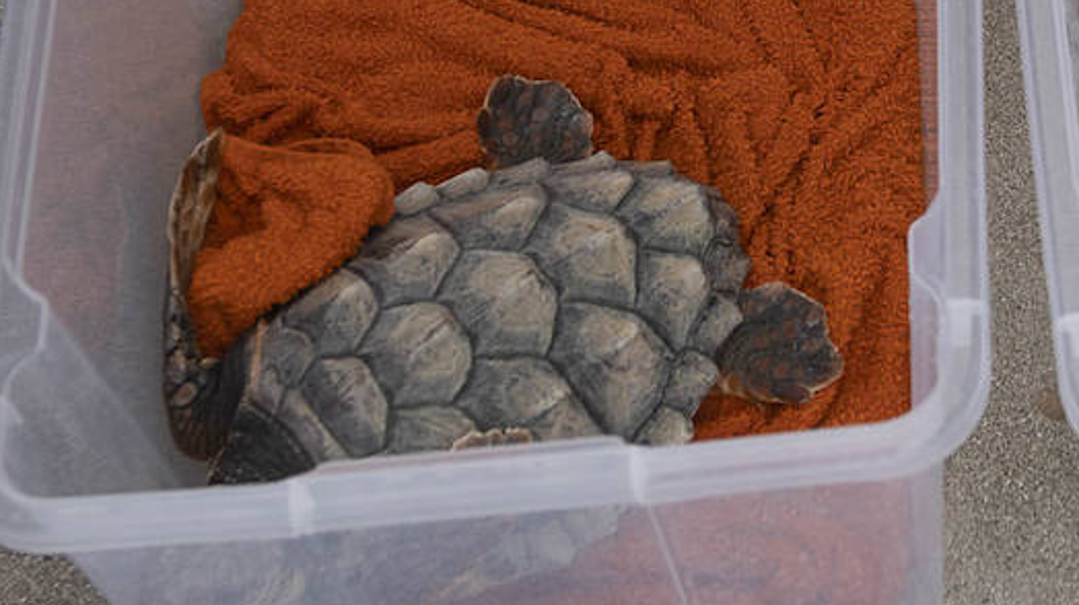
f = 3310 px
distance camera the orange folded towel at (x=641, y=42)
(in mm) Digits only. 1606
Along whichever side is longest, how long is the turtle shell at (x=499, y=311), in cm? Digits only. 28.0
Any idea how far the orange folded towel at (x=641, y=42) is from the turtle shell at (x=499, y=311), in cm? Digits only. 20.6
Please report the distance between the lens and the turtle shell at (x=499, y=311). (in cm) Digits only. 144.0
